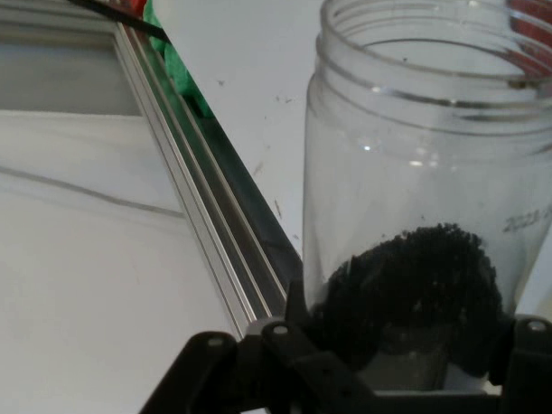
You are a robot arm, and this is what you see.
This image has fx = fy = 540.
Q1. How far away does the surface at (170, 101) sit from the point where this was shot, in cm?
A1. approx. 86.5 cm

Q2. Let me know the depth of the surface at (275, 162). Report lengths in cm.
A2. approx. 50.2 cm

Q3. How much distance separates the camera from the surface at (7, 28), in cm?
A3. approx. 100.0 cm

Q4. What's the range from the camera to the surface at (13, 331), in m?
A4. approx. 0.566 m

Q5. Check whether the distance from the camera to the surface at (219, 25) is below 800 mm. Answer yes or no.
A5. yes

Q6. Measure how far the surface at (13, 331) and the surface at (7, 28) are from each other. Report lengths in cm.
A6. approx. 66.1 cm

